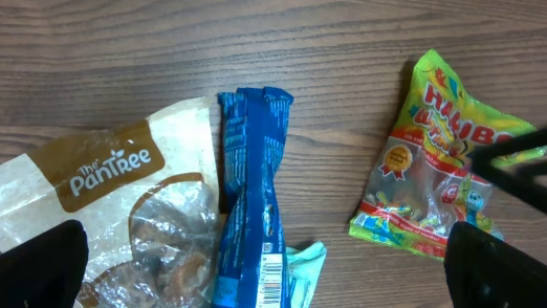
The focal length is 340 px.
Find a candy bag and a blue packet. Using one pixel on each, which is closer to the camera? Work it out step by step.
Candy bag: pixel (423, 193), depth: about 29.0 cm
Blue packet: pixel (252, 278), depth: about 21.1 cm
Comparison: 21.1 < 29.0
Closer to the camera: blue packet
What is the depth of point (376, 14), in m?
0.324
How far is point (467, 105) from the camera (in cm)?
31.9
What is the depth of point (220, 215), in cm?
24.9
